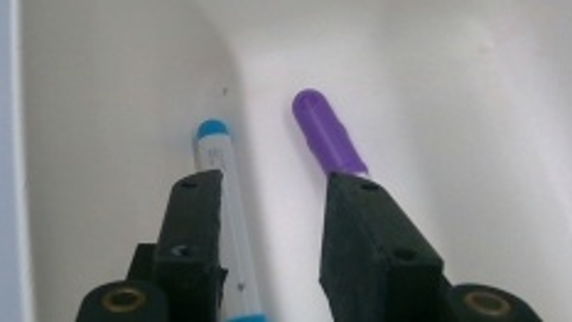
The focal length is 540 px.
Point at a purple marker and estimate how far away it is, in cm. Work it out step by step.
Position in the image: (327, 131)
Edge pixels: (310, 146), (345, 127)
Apparent size = √((345 - 310)² + (146 - 127)²) = 40 px
True size ≈ 1.7 cm
Distance = focal length · true size / apparent size = 540 · 1.7 / 40 = 22.9 cm
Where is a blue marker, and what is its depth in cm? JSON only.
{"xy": [241, 296], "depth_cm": 21.2}
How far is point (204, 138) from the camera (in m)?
0.235
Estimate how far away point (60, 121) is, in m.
0.121
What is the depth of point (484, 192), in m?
0.222
